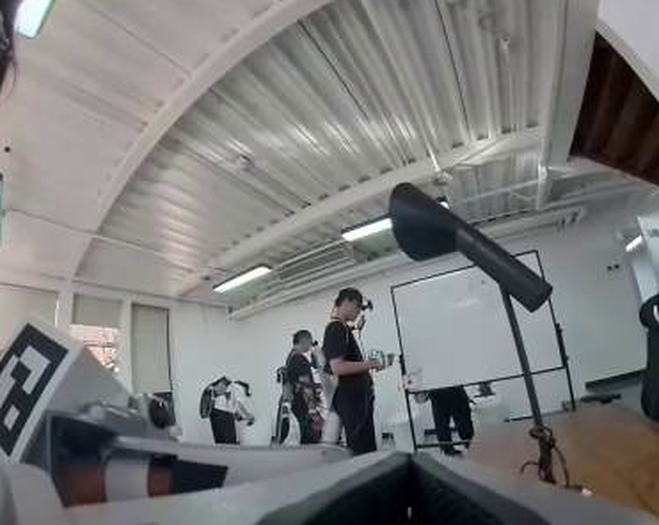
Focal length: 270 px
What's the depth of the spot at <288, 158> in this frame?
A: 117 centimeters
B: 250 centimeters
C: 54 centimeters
B
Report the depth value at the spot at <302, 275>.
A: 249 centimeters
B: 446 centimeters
B
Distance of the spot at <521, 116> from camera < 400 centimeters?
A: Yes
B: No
A
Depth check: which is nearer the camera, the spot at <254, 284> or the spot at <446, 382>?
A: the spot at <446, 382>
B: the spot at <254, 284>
A
